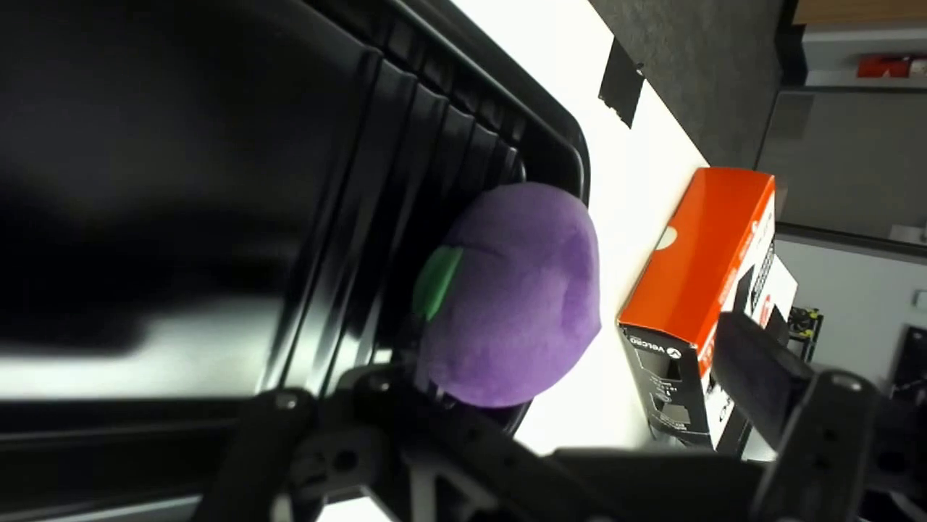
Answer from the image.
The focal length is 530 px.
Find the true width of the rounded purple fabric plush. (Unit: mm) Answer: 68
Could you figure out which of the rounded purple fabric plush and the black rectangular ridged tray is farther away? Answer: rounded purple fabric plush
Between the rounded purple fabric plush @ (518, 296) and the black rectangular ridged tray @ (218, 181), how far is it? (Unit: mm) Answer: 94
